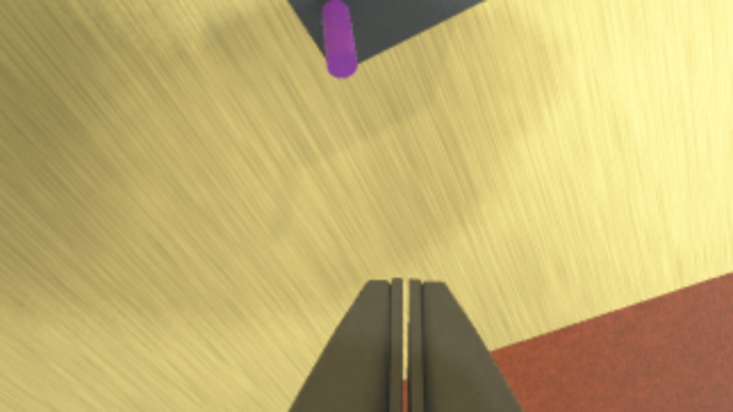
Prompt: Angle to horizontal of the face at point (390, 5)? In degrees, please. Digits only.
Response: 0

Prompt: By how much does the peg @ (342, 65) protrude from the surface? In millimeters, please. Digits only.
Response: 36

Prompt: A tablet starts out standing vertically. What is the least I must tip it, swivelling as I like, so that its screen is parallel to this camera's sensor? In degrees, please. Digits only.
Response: 48

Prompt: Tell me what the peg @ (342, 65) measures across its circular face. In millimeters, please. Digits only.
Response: 10

